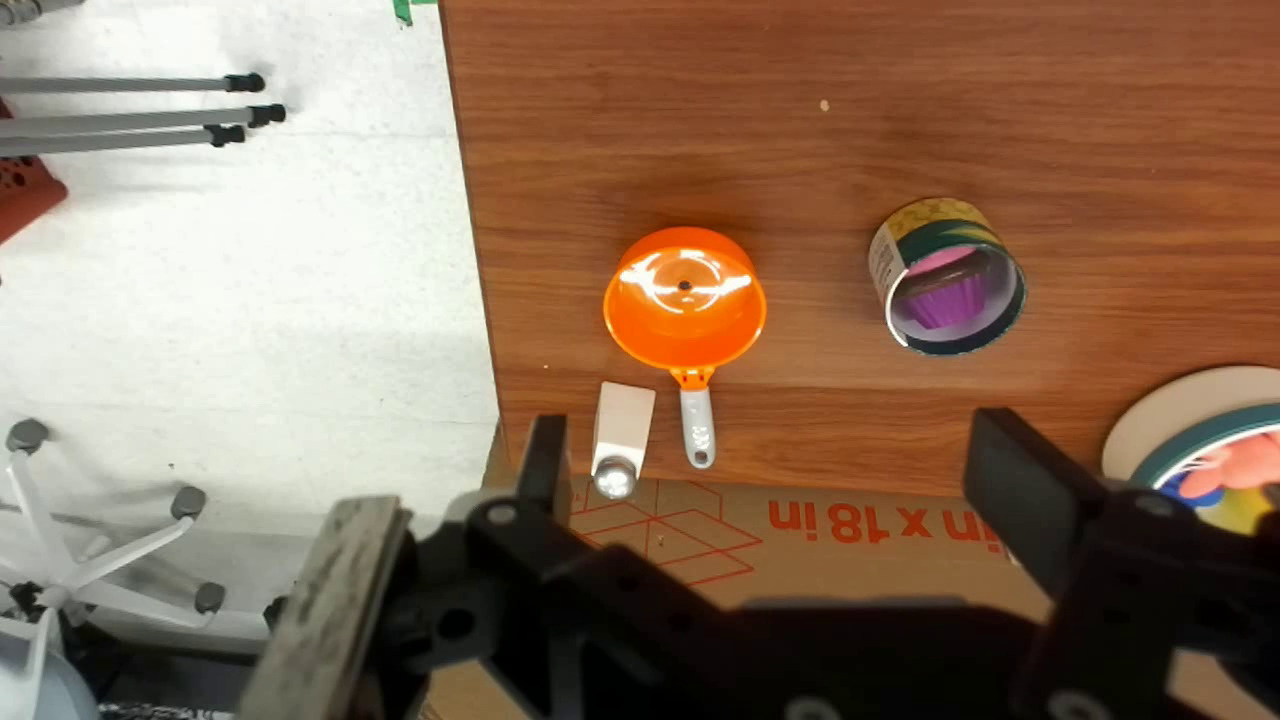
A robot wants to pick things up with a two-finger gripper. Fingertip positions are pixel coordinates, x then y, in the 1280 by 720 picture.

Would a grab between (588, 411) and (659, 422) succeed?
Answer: No

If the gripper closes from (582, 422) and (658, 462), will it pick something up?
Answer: Yes

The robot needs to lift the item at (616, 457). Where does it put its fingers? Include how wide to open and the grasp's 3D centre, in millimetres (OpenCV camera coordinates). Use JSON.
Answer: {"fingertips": [[584, 441], [653, 453]], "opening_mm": 42, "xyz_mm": [-12, 53, 446]}

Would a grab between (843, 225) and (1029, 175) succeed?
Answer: No

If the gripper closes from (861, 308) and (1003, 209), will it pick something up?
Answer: Yes

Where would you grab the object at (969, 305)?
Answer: [[862, 307], [1024, 231]]

